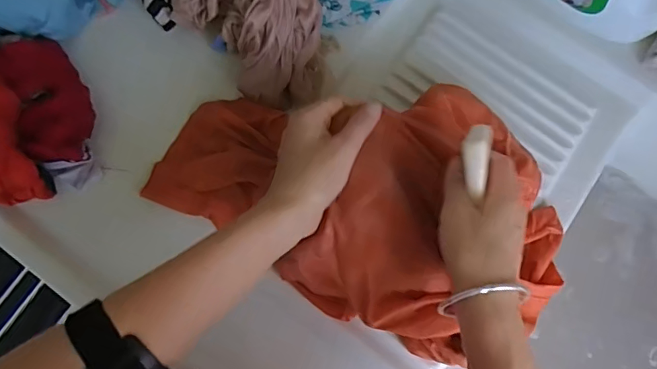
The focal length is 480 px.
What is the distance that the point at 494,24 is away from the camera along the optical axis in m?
0.497

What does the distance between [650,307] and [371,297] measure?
1.349ft

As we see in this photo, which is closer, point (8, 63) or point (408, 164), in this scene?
point (408, 164)

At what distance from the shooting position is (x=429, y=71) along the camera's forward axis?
48.2 cm

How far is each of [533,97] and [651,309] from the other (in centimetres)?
30.7

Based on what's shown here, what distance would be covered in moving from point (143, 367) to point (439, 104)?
30.1cm

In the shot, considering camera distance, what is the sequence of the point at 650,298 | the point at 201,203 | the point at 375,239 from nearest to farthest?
the point at 375,239, the point at 201,203, the point at 650,298

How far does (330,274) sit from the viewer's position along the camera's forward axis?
36.3cm

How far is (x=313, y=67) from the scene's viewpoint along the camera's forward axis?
17.47 inches

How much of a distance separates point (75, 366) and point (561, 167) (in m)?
0.421

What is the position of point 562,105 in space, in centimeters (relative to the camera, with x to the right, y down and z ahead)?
(23.6, -8.0, 47.7)

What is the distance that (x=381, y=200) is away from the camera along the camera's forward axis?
1.126 ft

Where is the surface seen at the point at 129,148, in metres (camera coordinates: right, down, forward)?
(-0.191, -0.035, 0.468)

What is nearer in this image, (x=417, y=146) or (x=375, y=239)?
(x=375, y=239)

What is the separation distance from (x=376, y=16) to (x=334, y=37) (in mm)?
49

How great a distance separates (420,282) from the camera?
1.197ft

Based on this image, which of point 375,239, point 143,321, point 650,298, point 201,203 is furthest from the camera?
point 650,298

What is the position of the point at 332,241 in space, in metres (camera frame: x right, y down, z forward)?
(0.003, 0.041, 0.351)

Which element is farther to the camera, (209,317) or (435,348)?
(435,348)

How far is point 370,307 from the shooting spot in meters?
0.364

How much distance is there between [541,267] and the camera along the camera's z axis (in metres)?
0.424

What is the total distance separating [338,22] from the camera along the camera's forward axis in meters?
0.469

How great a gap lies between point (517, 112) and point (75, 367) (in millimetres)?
416
